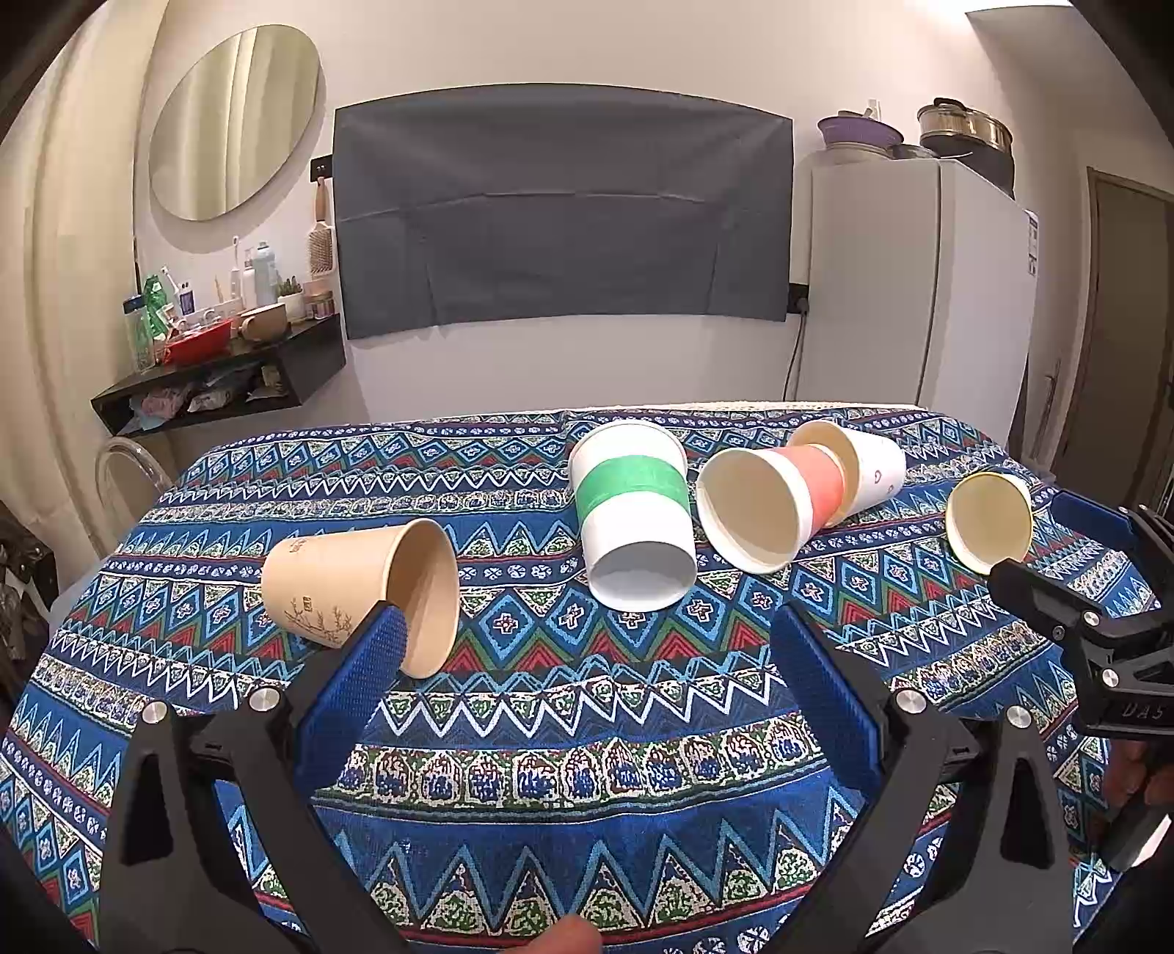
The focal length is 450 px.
Input: Quick question, how long is the white cup near (x=629, y=468)? (in millimetres)
Output: 107 millimeters
Input: In this image, is the white cup near (x=629, y=468) narrower than 30 millimeters? Answer yes or no.
Output: no
Input: Checking: how far is the fridge near (x=923, y=256) from my camera right now? (in millimetres)
Output: 662 millimeters
Input: Depth reading at the brown cup near (x=320, y=584)? (in millimetres)
Output: 163 millimeters
